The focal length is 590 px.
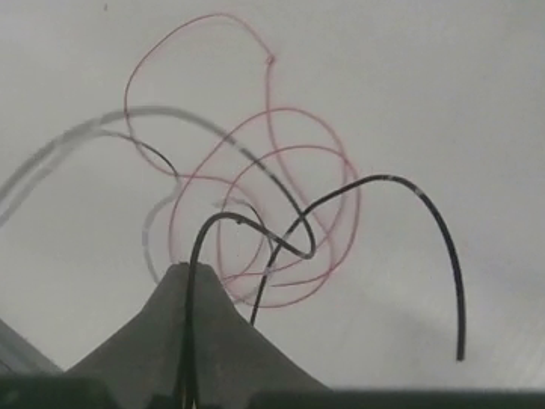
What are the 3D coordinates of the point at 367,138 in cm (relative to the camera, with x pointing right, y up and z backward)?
(6.1, 4.4, -40.2)

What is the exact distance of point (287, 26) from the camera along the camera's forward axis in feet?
1.44

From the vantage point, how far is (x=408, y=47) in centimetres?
40.7

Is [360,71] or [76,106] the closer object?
[360,71]

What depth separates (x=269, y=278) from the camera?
0.40 m

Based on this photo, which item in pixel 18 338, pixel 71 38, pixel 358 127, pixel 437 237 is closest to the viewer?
pixel 437 237

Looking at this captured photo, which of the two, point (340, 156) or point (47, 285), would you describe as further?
point (47, 285)

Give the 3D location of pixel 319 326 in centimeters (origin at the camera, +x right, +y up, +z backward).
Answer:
(2.9, -7.8, -38.4)

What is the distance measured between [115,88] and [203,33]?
85 millimetres

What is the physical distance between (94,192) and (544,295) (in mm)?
319

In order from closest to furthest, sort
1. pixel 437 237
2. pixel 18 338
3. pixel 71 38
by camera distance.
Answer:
pixel 437 237
pixel 18 338
pixel 71 38

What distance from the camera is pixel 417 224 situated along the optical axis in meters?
0.38

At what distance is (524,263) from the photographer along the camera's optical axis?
1.175 ft

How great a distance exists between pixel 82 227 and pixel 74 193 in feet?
0.10

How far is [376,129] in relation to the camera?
0.40 m

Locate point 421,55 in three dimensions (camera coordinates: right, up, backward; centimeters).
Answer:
(9.6, 9.8, -40.3)

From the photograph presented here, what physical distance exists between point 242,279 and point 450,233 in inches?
5.38

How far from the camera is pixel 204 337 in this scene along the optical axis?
0.09m

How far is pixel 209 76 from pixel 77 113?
4.74 inches

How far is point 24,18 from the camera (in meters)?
0.52

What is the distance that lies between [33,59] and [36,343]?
0.822ft

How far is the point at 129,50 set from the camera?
1.563 feet
